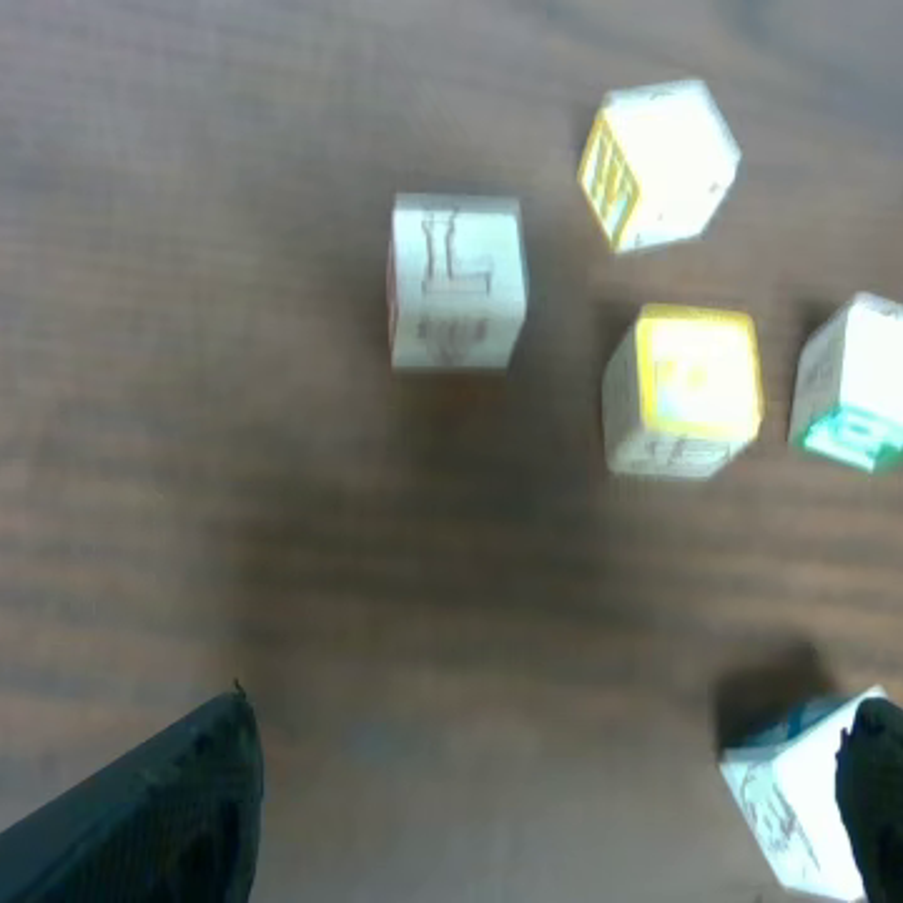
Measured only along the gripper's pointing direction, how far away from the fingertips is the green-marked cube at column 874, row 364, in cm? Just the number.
13.4
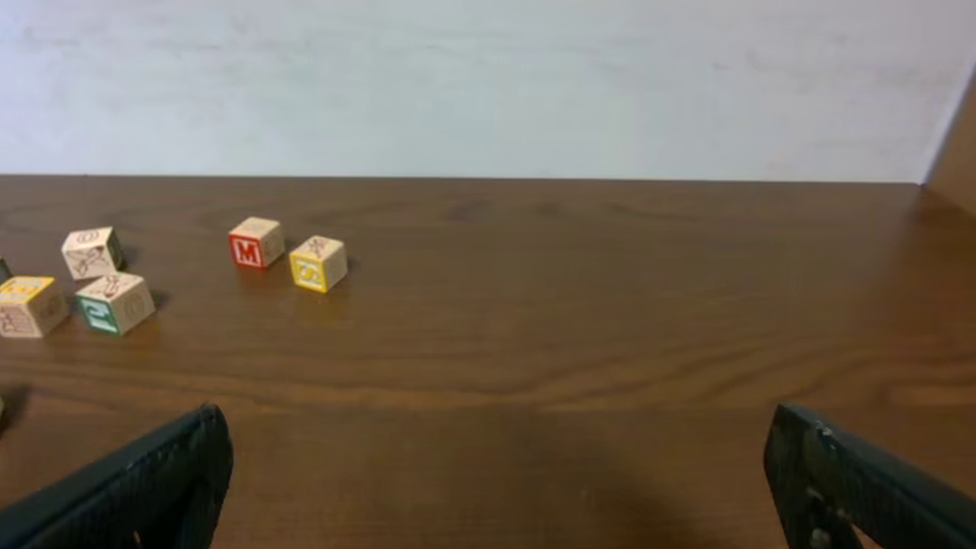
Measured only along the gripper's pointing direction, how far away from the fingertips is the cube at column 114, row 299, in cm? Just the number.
23.8
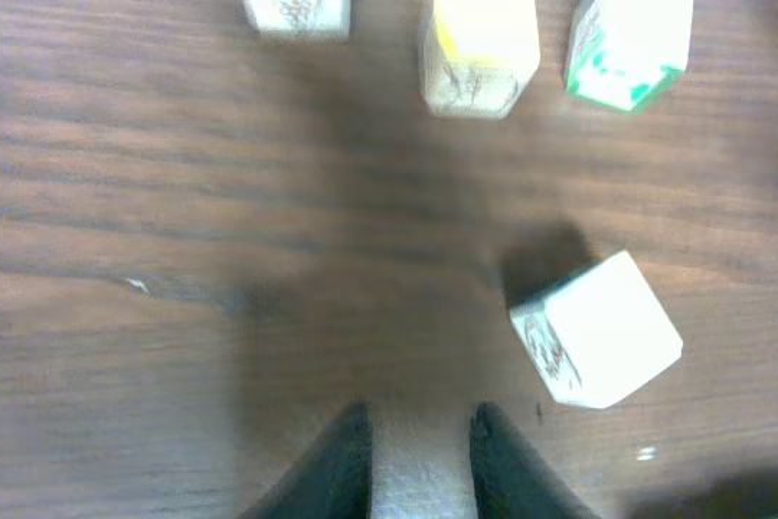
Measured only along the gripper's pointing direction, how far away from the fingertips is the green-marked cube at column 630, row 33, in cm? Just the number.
10.0
